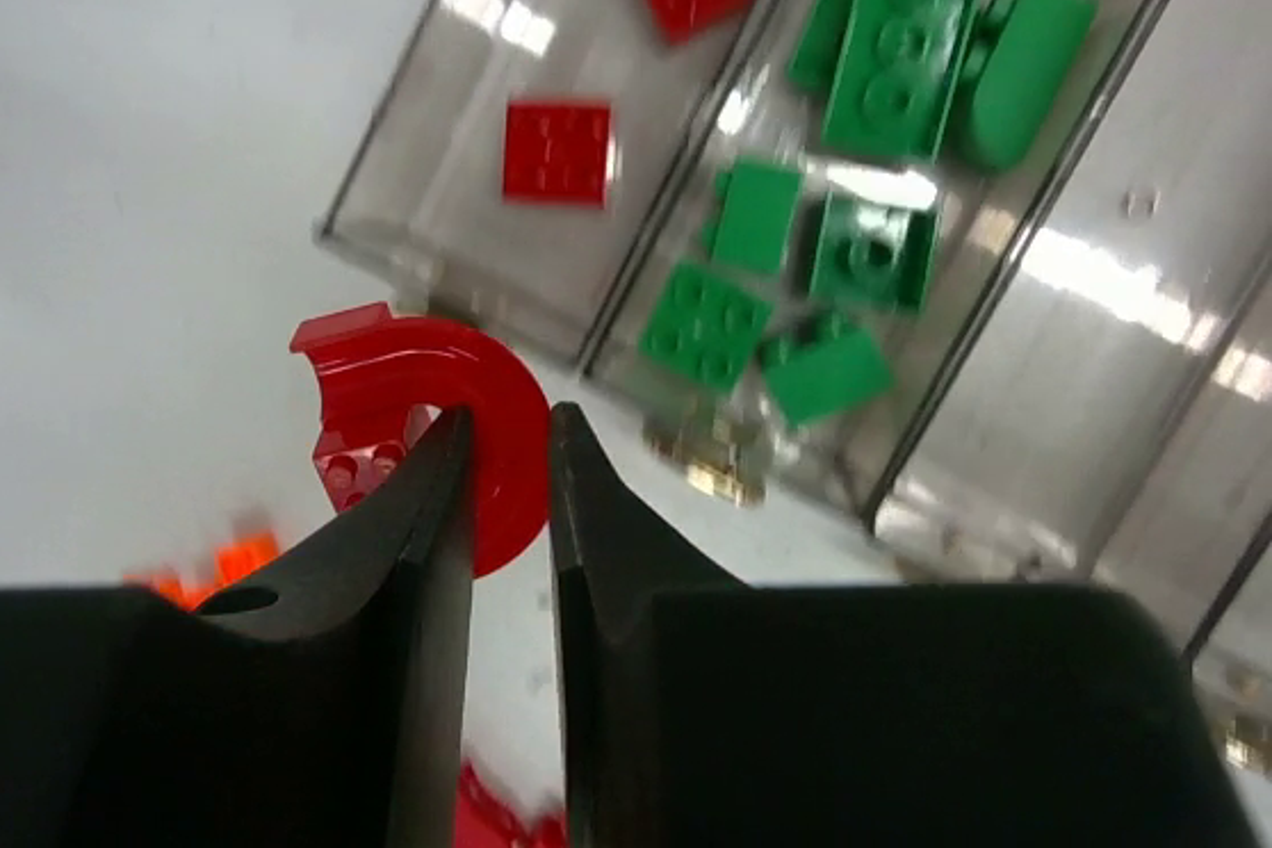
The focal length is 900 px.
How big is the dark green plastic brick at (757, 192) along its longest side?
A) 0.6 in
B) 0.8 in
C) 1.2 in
C
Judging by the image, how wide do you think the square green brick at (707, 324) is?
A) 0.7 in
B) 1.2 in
B
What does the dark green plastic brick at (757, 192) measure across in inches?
0.8 in
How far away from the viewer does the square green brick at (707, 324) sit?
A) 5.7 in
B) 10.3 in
B
